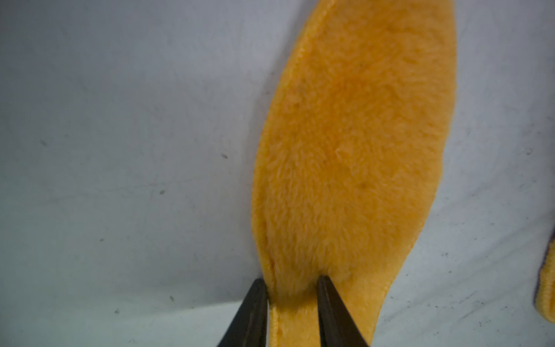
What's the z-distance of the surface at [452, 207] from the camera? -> About 3.8 in
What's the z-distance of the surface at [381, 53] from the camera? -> About 2.7 in
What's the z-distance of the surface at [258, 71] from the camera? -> About 2.5 in
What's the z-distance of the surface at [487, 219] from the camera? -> About 4.1 in
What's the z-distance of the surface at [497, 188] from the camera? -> About 3.8 in
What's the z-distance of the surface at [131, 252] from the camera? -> About 3.1 in
